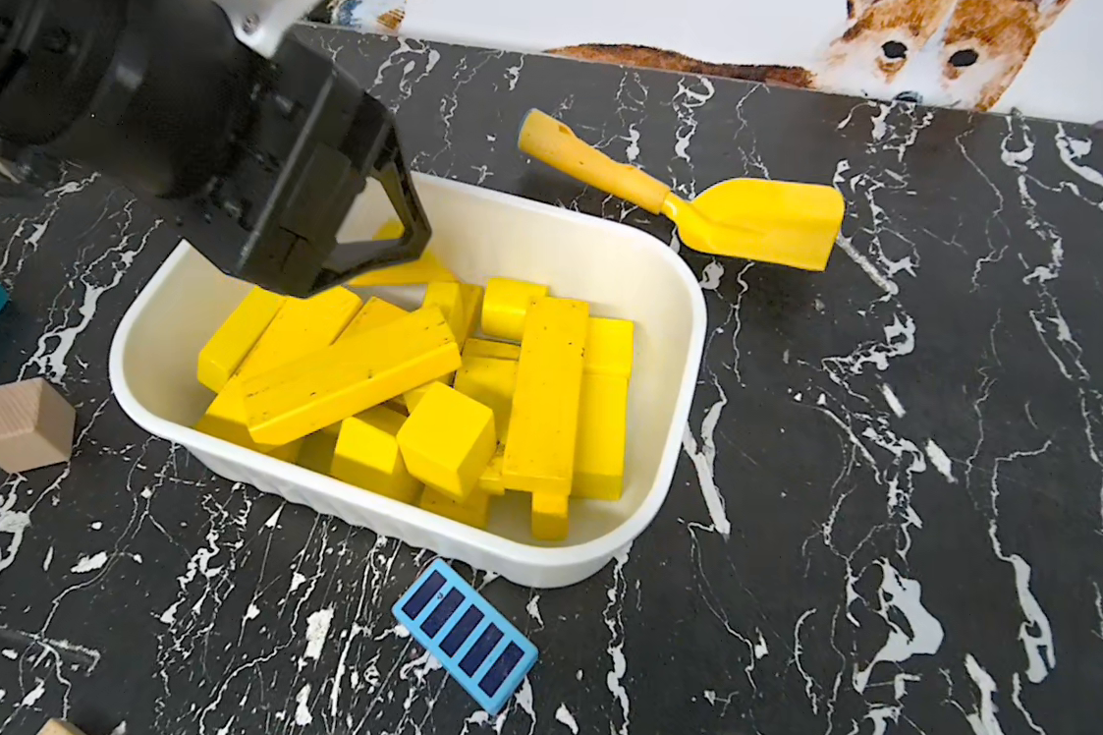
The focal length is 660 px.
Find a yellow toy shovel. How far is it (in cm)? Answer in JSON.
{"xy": [753, 220], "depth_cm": 38.4}
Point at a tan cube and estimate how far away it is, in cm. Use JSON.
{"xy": [21, 417], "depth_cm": 30.6}
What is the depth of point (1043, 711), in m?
0.27
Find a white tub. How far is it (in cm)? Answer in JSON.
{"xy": [603, 265], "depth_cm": 33.3}
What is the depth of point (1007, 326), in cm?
36.9
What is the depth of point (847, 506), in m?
0.32
